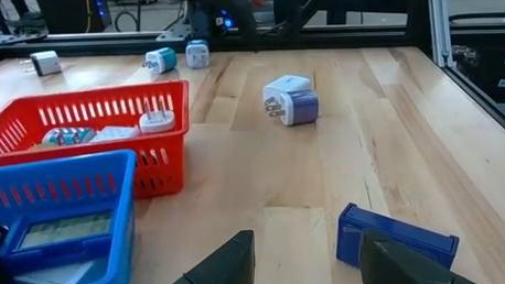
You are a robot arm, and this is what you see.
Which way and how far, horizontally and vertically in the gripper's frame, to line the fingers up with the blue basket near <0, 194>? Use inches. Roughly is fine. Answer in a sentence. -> In the gripper's own frame, pointing the fingers straight at the blue basket near <0, 194> calls for a shift of 7 inches left and 1 inch down.
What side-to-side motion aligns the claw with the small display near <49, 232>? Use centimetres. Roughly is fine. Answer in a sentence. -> I need to move sideways to line up with the small display near <49, 232>, and the move is 14 centimetres left.
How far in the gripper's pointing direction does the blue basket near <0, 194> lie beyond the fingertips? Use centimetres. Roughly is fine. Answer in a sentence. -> Ignoring sideways offset, the blue basket near <0, 194> is ahead of the fingertips along the gripper's pointing direction by 10 centimetres.
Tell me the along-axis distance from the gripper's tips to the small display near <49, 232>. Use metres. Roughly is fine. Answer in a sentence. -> Looking down the gripper's axis, the fingertips are behind the small display near <49, 232> by 0.08 metres.
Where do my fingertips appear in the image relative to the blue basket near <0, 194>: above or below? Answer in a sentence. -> In the image, the fingertips are below the blue basket near <0, 194>.
